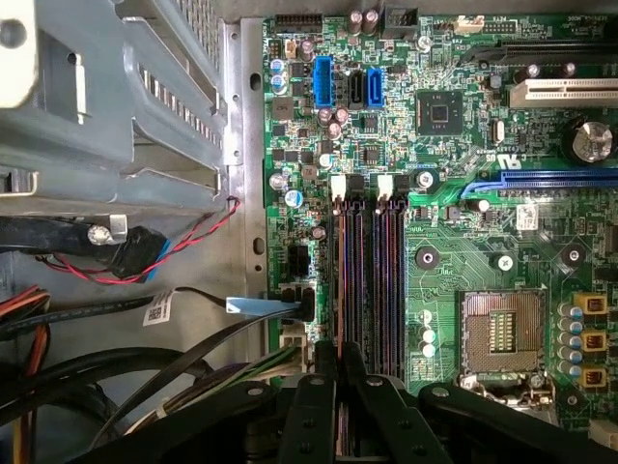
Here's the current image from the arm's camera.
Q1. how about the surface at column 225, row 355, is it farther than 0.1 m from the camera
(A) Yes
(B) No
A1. (A)

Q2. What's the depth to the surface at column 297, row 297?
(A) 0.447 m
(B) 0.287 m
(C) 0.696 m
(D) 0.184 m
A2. (D)

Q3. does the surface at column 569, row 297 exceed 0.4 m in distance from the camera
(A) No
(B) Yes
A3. (A)

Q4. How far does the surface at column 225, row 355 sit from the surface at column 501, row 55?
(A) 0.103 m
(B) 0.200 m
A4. (B)

